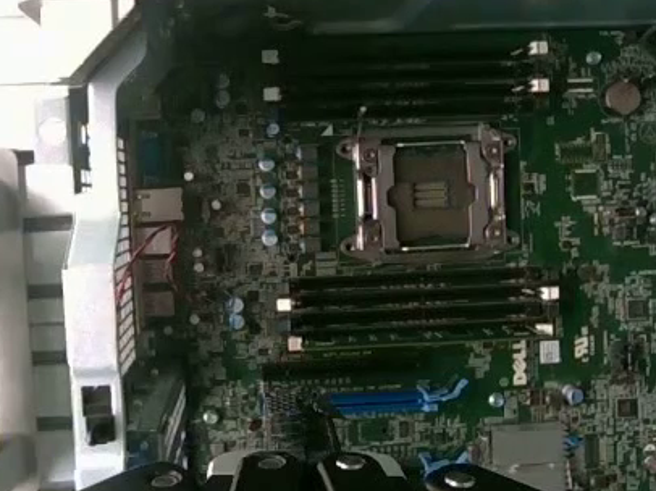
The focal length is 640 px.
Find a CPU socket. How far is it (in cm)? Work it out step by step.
Position in the image: (427, 183)
Endpoints: (357, 198), (503, 191)
Span in the image = sqrt((503 - 357)^2 + (198 - 191)^2) = 146 px
True span: about 8.4 cm
Depth = focal length * true span / span in the image = 640 * 8.4 / 146 = 36.8 cm
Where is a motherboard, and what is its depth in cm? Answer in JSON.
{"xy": [403, 252], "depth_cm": 35.9}
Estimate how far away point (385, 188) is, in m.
0.357
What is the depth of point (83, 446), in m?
0.211
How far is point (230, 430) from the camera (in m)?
0.364
